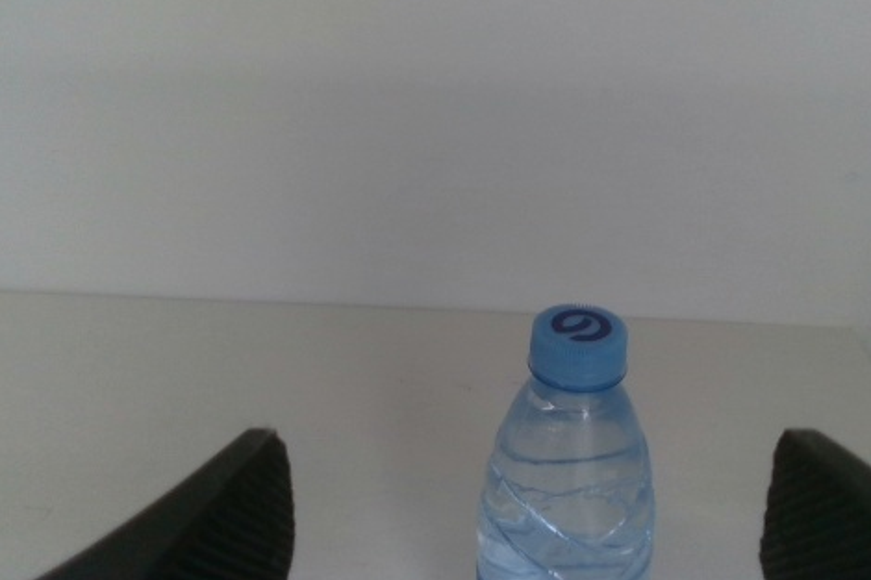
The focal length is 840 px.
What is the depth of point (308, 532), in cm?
40.6
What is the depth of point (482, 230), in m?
0.570
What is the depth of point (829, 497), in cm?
9.9
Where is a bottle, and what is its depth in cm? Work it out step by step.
Pixel: (573, 467)
Endpoints: (493, 449), (647, 449)
Span in pixels = 647 - 493 = 154 px
True span: about 5.1 cm
Distance from the camera = focal length * true span / span in pixels = 840 * 5.1 / 154 = 27.8 cm
